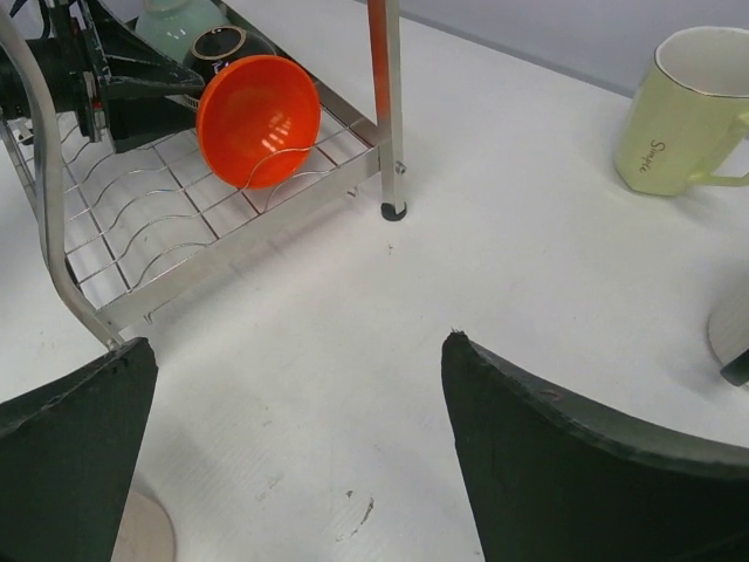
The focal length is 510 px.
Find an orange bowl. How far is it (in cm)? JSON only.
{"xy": [261, 108], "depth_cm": 43.8}
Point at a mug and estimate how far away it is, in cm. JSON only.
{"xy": [722, 69], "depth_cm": 37.3}
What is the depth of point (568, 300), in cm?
39.3
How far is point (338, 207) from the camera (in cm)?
48.1
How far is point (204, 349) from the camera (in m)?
0.420
